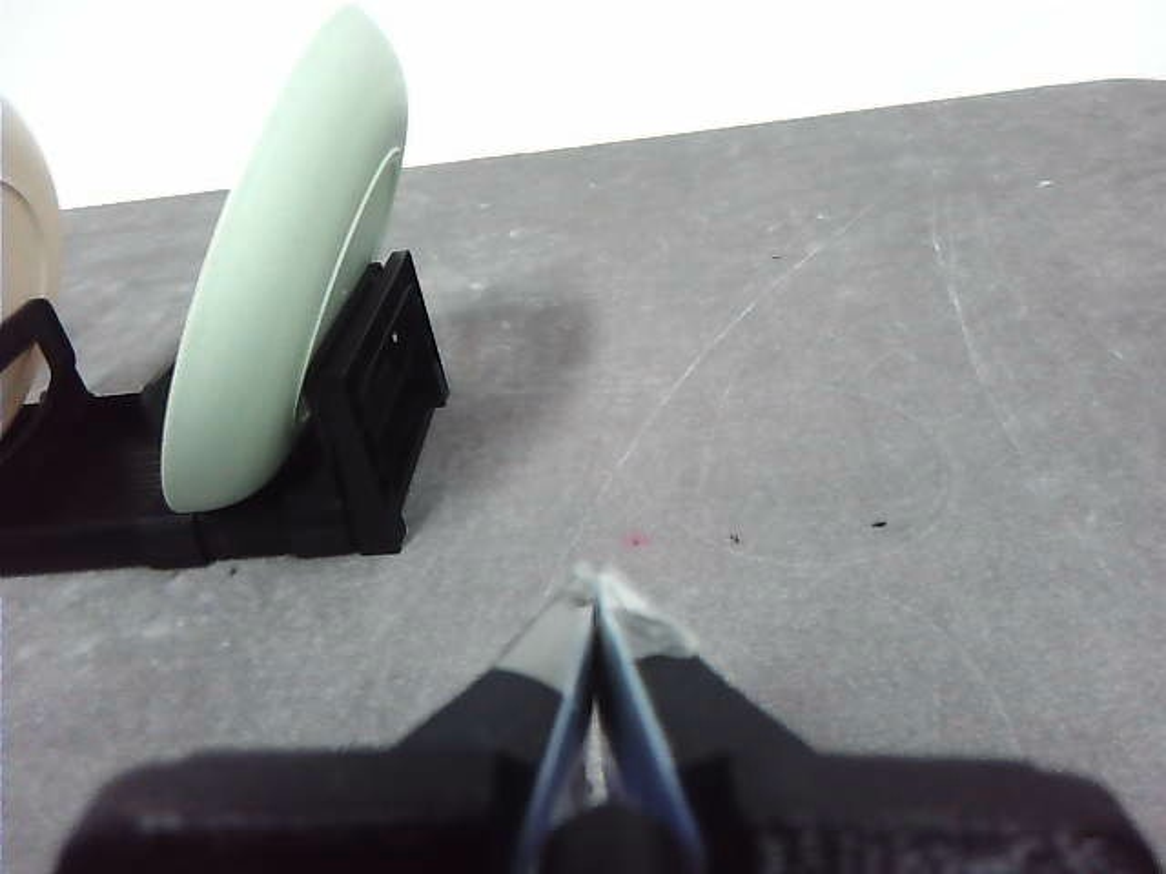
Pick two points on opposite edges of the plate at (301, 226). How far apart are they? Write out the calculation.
True size ≈ 17.4 cm
Edges: (171, 506), (390, 48)
Apparent size = √((390 - 171)² + (506 - 48)²) = 508 px
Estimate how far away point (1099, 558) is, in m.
0.274
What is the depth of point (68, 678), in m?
0.288
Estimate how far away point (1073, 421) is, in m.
0.333
